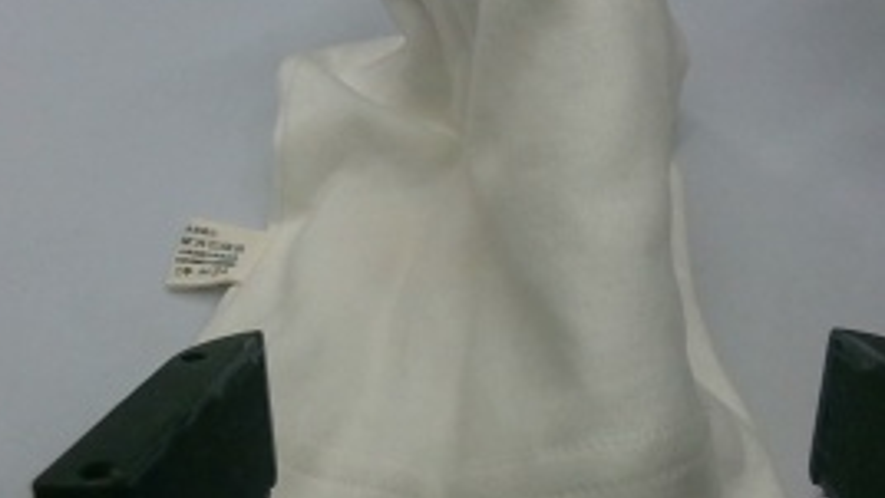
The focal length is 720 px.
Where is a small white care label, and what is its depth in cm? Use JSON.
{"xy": [219, 252], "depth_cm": 19.2}
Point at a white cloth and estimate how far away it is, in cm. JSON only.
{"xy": [516, 440], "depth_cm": 12.3}
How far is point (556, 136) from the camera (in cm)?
12.6
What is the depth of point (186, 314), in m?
0.179
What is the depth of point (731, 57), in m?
0.264
